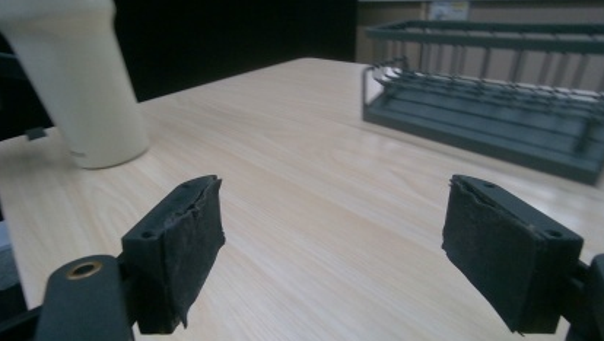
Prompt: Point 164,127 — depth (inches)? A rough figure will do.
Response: 17

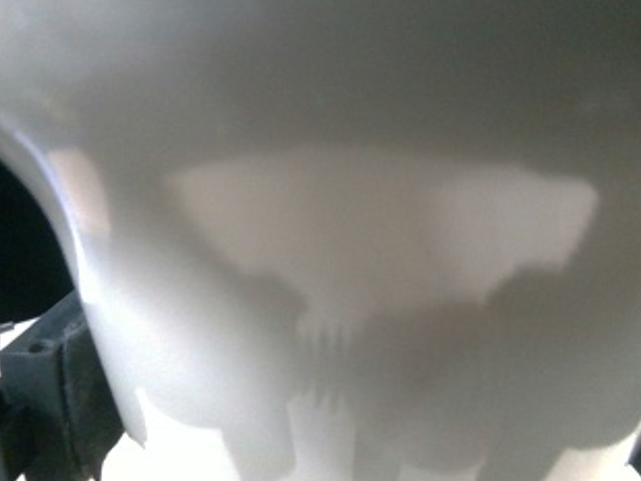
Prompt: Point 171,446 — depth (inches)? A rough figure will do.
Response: 3

